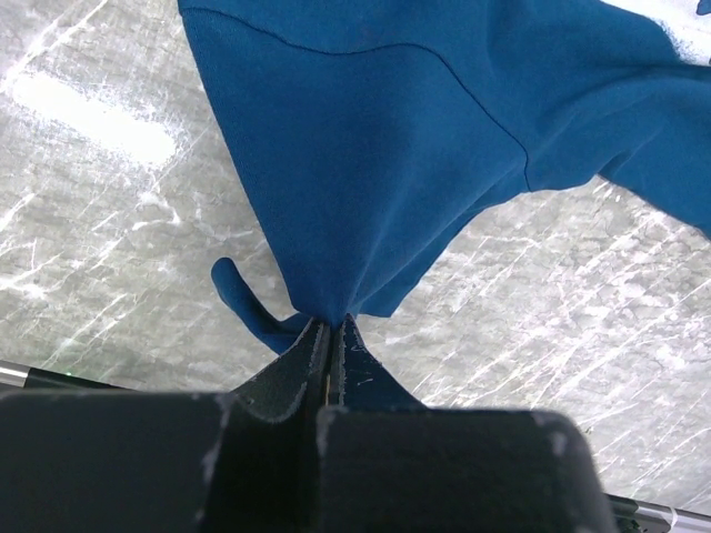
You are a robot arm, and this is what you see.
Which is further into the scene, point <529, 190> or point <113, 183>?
Point <529, 190>.
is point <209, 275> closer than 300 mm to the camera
Yes.
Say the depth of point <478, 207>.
263 mm.
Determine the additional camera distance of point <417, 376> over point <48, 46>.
146 mm.
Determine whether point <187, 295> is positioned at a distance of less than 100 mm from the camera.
No.
